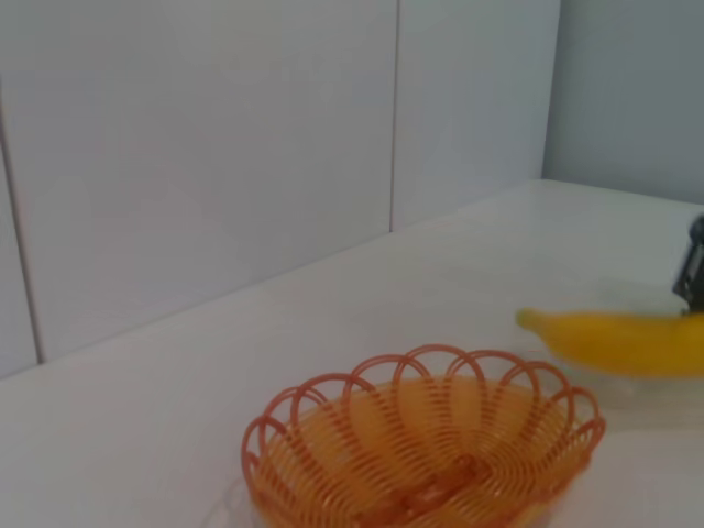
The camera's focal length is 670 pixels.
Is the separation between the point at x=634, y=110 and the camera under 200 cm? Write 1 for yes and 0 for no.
1
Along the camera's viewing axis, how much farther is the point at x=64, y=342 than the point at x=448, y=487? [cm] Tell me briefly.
The gap is 13.5 cm.
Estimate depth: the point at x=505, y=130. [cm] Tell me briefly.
About 84.9 cm.
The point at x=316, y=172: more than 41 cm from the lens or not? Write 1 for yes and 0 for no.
1
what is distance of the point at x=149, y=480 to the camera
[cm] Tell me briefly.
That's 34.0 cm.
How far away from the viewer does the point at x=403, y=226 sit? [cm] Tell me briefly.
Depth: 72.5 cm.
